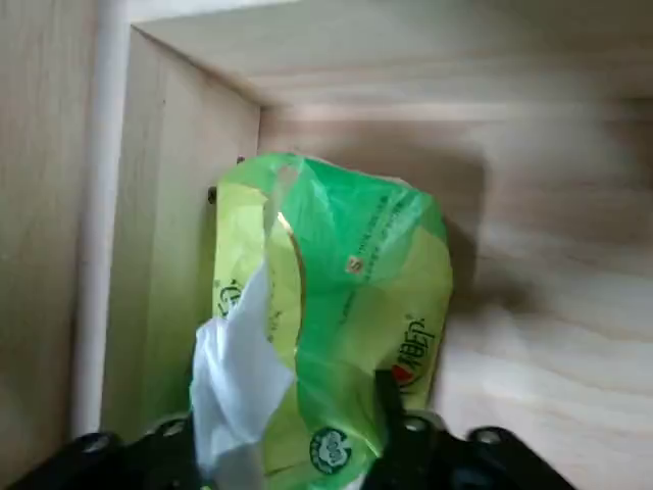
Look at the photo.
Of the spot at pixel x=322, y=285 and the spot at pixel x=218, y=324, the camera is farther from the spot at pixel x=322, y=285.
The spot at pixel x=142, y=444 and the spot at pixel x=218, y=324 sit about 3.5 centimeters from each other.
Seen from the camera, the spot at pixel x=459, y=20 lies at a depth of 11.1 centimeters.
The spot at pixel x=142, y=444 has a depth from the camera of 10.1 centimeters.
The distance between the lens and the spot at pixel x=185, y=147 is 15.9 centimeters.
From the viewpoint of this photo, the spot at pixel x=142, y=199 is 14.1 centimeters away.
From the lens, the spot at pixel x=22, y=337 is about 12.0 centimeters away.
